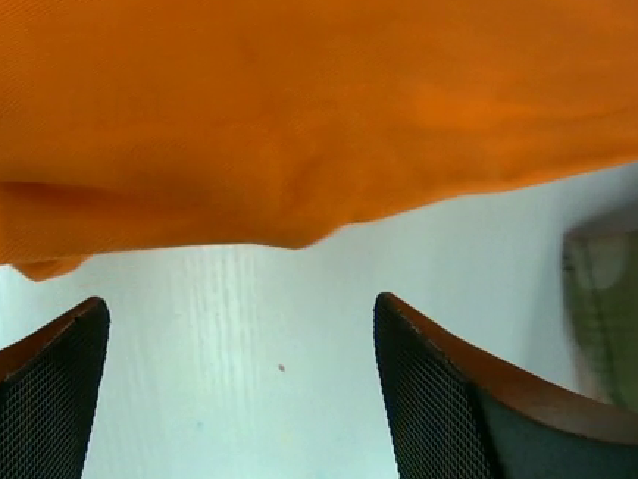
> Lateral offset, tool tip to the orange cloth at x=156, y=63 (centimetres)? Count right as positive.
-2.9
